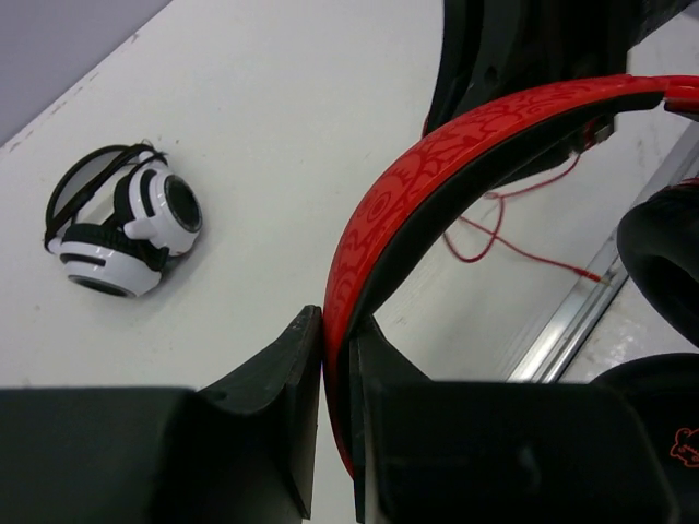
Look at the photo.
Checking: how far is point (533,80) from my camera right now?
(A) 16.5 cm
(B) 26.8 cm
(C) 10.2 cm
(A)
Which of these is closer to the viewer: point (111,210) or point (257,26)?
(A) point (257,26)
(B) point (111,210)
(B)
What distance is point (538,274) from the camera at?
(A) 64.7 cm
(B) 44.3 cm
(B)
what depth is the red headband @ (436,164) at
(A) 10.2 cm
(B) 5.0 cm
(A)
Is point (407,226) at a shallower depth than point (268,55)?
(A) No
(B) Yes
(B)
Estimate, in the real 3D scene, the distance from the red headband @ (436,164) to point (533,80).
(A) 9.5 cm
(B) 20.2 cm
(A)
